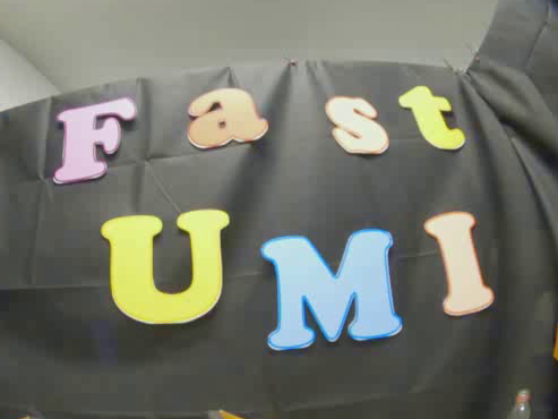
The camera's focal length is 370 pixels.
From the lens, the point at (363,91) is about 1.191 m away.
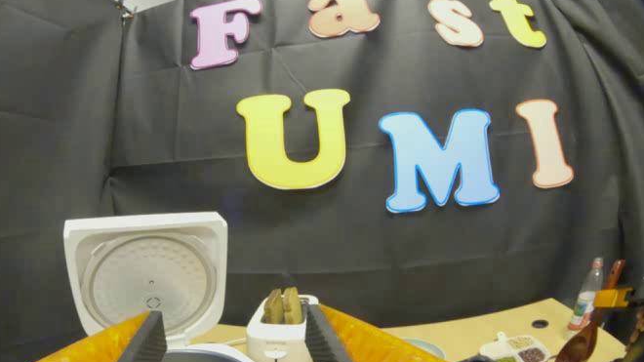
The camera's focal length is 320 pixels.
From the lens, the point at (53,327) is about 0.609 m away.
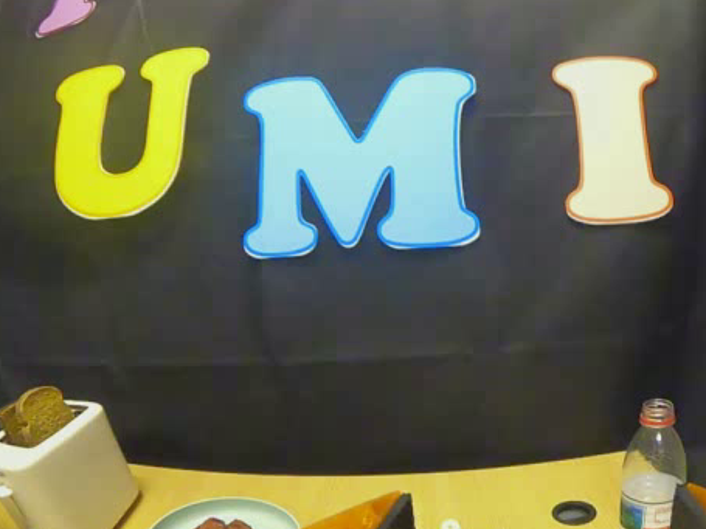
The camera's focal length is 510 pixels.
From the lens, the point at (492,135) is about 0.663 m away.
